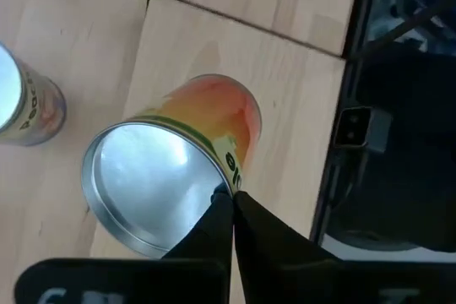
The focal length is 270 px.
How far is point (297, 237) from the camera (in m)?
0.069
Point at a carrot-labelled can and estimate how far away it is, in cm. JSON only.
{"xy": [177, 151], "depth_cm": 11.6}
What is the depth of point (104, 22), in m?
0.263
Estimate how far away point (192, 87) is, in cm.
12.6
